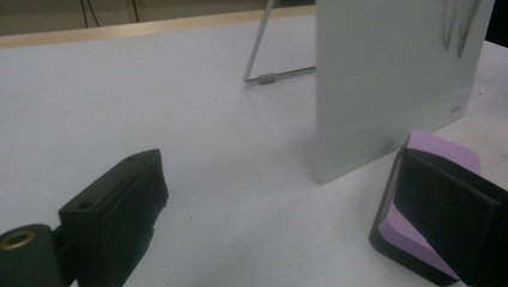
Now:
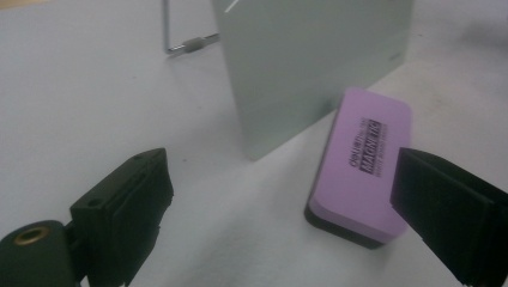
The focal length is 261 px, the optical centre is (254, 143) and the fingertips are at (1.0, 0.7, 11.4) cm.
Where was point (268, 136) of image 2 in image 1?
[337, 163]
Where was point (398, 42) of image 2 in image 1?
[459, 97]
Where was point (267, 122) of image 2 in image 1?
[338, 149]
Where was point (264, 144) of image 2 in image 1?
[332, 169]
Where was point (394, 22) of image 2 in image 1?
[459, 77]
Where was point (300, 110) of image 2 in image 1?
[366, 144]
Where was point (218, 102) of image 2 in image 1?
[290, 128]
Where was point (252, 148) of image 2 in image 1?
[322, 171]
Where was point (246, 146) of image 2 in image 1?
[317, 168]
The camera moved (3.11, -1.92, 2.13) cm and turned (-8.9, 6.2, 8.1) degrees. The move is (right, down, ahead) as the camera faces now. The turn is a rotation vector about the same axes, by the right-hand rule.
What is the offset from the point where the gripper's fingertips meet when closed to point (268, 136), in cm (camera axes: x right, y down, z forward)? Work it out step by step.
Match in image 1: (337, 163)
Lens distortion: small
Without the rotation = (337, 163) rotated by (8.9, -6.2, -8.1) degrees = (306, 113)
Disparity in x = 306 - 268 = 38 px
Pixels from centre = 306 - 254 = 52 px
Depth = (focal length × move right - pixels from centre × move ahead) / disparity = (261 × 3.11 - 52 × 2.13) / 38 = (811.71 - 110.76) / 38 = 700.95 / 38 = 18.4 cm
Right of the camera = (x - centre x) × depth / focal length = (268 - 254) × 18.4 / 261 = 1.0 cm
Down from the camera = (y - centre y) × depth / focal length = (136 - 143) × 18.4 / 261 = -0.5 cm
From the fingertips = (right, down, depth) - fingertips = (1.0, -0.5, 18.4) - (1.0, 0.7, 11.4) = (0.0, -1.2, 7.0) cm
Would the fingertips close on that exact spot? no
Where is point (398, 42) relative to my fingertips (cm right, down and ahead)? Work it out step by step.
Match in image 1: (459, 97)
Lens distortion: small, but the point shifts too little to triangulate reliably
Depth ≈ 25.5 cm
Right of the camera ≈ 14.2 cm
Down from the camera ≈ -10.0 cm
From the fingertips = (right, down, depth) - fingertips = (14.2, -10.0, 25.5) - (1.0, 0.7, 11.4) = (13.2, -10.7, 14.1) cm
Would the fingertips close on that exact spot? no
